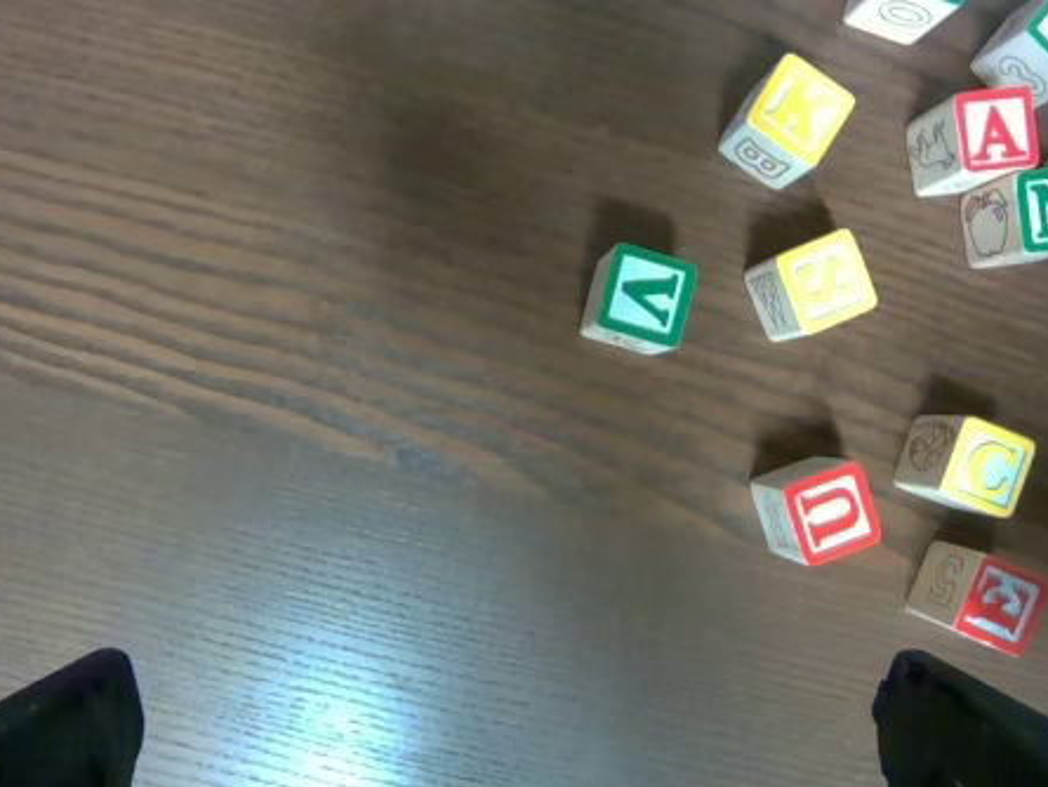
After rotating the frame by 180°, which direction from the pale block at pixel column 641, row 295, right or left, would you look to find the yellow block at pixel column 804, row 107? left
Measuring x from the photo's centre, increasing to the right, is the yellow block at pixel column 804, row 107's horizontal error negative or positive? positive
